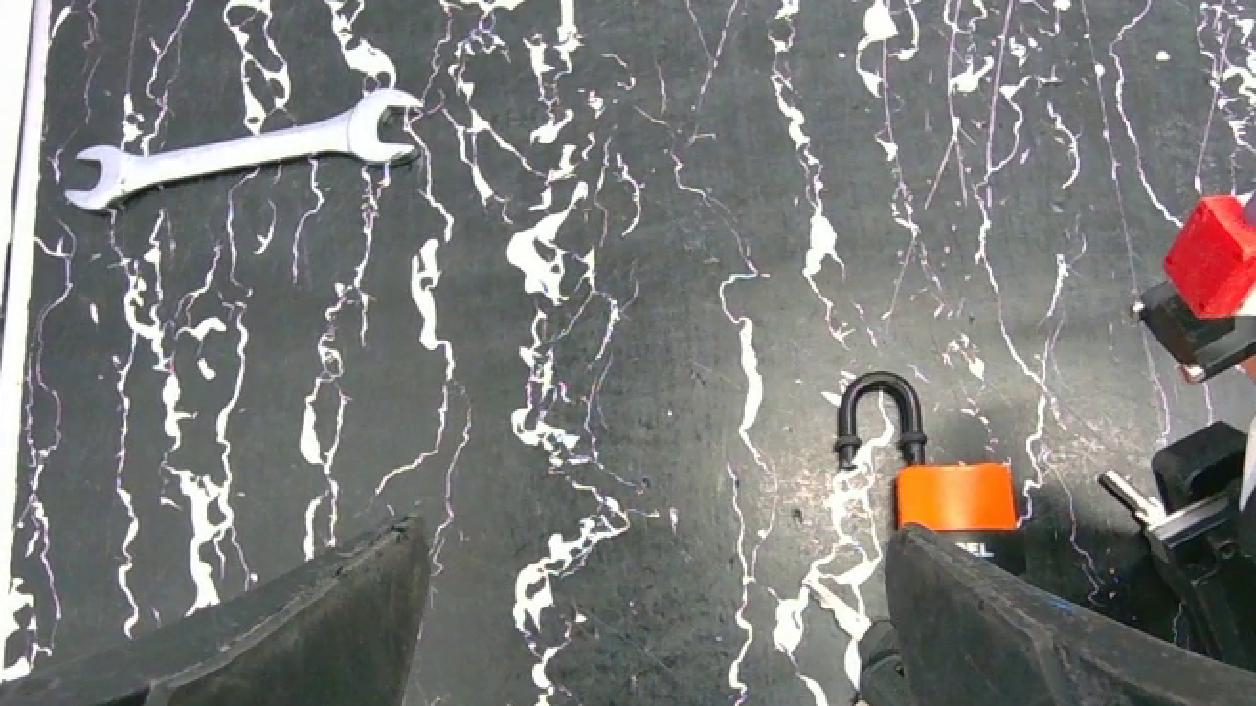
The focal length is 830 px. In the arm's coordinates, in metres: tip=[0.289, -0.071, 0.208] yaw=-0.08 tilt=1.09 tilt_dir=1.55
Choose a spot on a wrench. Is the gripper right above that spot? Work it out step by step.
Wrench: pixel (242, 150)
Where the gripper would land: (715, 580)
Error right in the image ≈ -0.228 m
Error up in the image ≈ 0.206 m
Image right, in the arm's axes = (cos(yaw), sin(yaw)) = (cos(-0.08), sin(-0.08)) = (0.997, -0.080)
Image up, in the arm's axes = (-sin(yaw), cos(yaw)) = (0.080, 0.997)
Move = error right × image right + error up × image up = -0.228 × (0.997, -0.080) + 0.206 × (0.080, 0.997) = (-0.211, 0.224) m
New position = tip + move = (0.289, -0.071) + (-0.211, 0.224) = (0.078, 0.153) m
Length of the move = √((-0.211)² + 0.224²) = 0.308 m
Lined up (within 0.02 m)? 0.308 ≥ 0.02, so no
